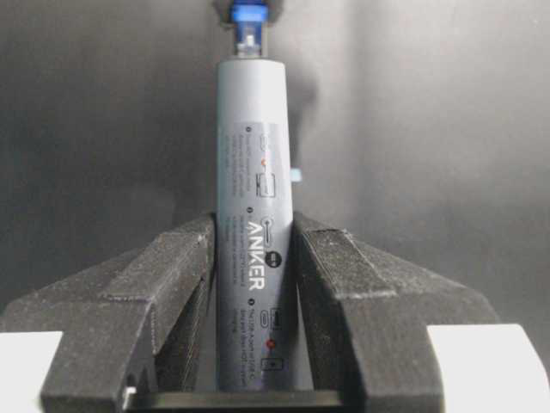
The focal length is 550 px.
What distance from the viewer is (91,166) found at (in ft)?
0.668

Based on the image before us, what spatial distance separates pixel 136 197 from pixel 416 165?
0.350 ft

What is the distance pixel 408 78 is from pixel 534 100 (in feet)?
0.172

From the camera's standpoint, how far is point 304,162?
0.679ft

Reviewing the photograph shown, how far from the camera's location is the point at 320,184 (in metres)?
0.207

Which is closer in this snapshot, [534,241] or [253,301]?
[253,301]

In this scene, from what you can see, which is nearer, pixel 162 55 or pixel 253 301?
pixel 253 301

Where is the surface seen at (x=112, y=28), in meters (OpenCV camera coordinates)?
(-0.057, -0.065, 0.203)

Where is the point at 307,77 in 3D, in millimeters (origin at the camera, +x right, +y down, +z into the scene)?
(16, -48, 209)

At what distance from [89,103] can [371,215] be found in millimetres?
113

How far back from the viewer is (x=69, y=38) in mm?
202

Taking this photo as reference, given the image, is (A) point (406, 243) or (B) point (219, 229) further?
(A) point (406, 243)

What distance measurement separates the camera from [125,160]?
0.202 metres

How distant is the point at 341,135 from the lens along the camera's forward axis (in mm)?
208

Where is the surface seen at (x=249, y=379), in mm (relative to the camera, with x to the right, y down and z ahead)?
(-4, 44, 137)

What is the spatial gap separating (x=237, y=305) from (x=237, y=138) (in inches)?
1.81

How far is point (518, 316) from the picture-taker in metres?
0.212

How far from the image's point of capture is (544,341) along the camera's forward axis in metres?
0.213

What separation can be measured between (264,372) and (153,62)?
123 mm

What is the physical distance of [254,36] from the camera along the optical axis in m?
0.156

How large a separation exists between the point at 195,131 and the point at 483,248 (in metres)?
0.119
